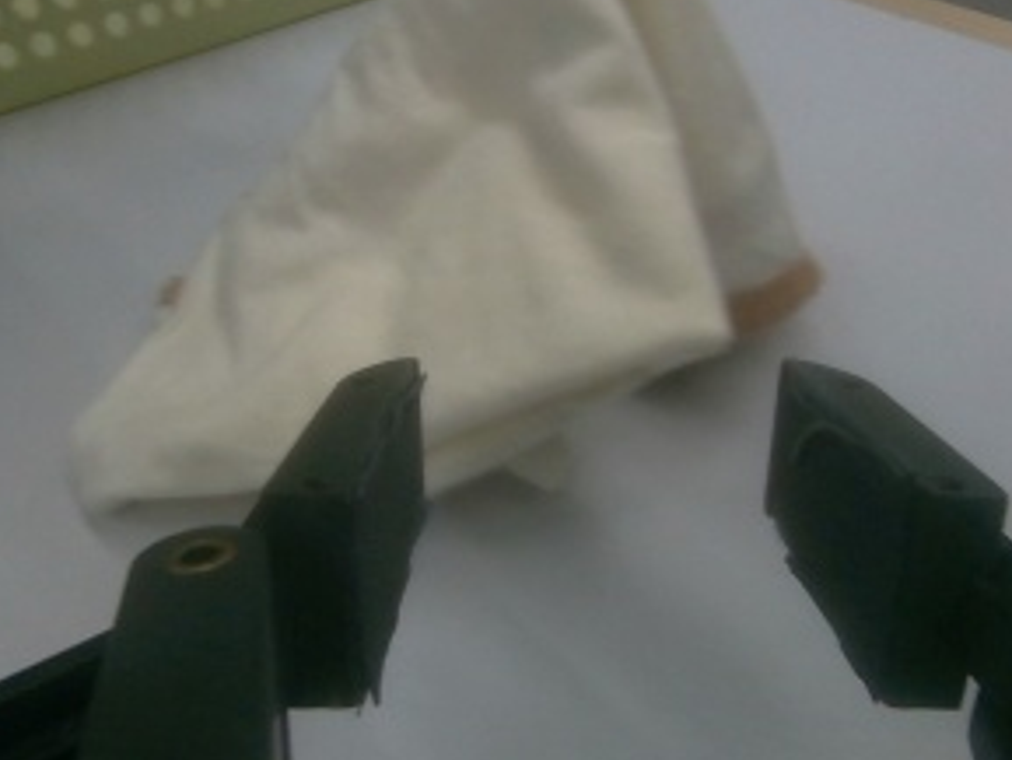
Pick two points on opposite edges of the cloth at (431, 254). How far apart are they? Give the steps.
Physical size ≈ 17.3 cm
Opposite edges: (85, 499), (726, 47)
Size in the image = √((726 − 85)² + (499 − 47)²) = 784 px
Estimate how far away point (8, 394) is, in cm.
20.3
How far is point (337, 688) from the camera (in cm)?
7.2
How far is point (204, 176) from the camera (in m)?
0.279
